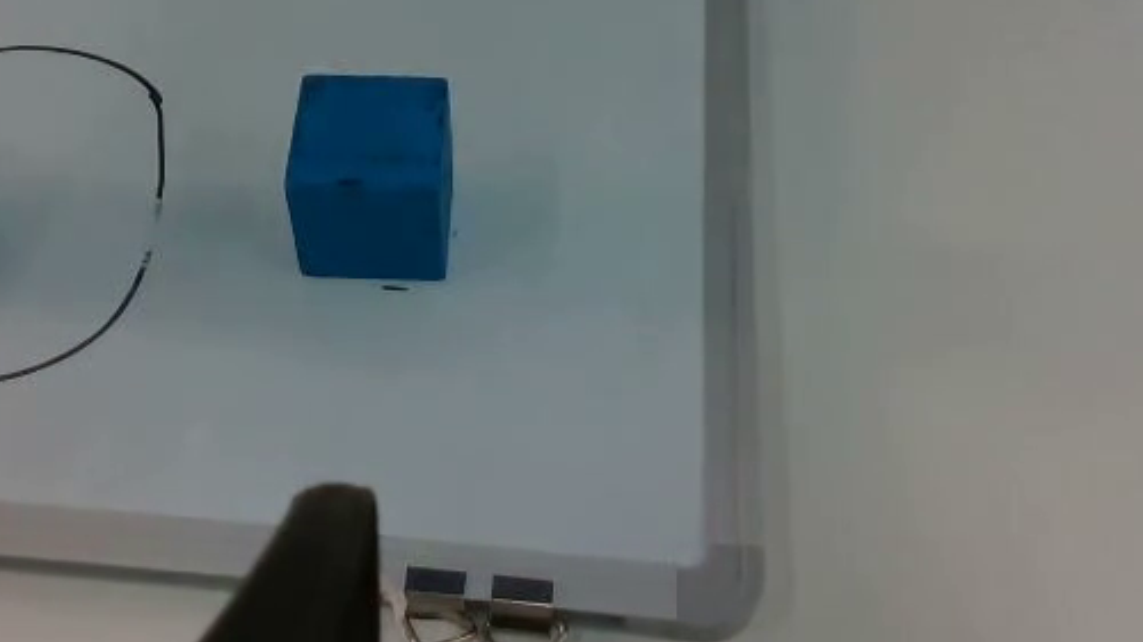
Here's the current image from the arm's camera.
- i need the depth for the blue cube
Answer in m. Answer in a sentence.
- Seen from the camera, the blue cube lies at a depth of 0.429 metres.
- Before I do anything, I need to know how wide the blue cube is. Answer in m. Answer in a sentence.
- The physical width of the blue cube comes out to 0.051 metres.
